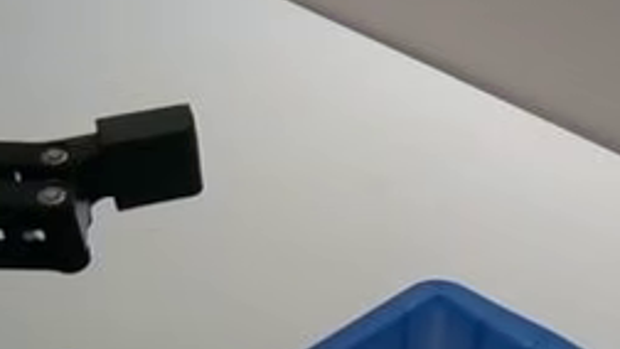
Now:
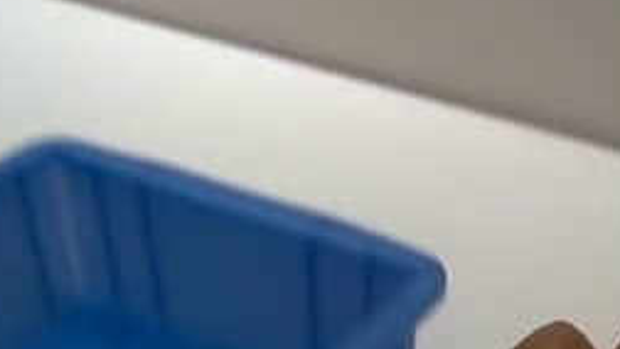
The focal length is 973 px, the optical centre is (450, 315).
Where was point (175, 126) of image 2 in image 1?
[516, 224]
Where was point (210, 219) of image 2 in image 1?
out of view
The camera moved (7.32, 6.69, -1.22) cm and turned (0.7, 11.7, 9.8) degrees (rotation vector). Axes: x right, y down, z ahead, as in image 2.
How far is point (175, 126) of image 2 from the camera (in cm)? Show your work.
In image 1: (516, 224)
Lens distortion: small
Without the rotation = (516, 224) rotated by (-0.7, -11.7, -9.8) degrees = (302, 242)
Disparity in x = 302 - 175 = 127 px
Pixels from centre = 302 - 450 = -148 px
Depth = (focal length * move right - pixels from centre * move ahead) / disparity = (973 * 7.32 - (-148) * (-1.22)) / 127 = (7122.36 - 180.56) / 127 = 6941.8 / 127 = 54.7 cm
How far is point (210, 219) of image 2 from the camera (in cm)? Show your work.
In image 1: out of view, so can't triangulate
Depth by eye ~ 34.9 cm
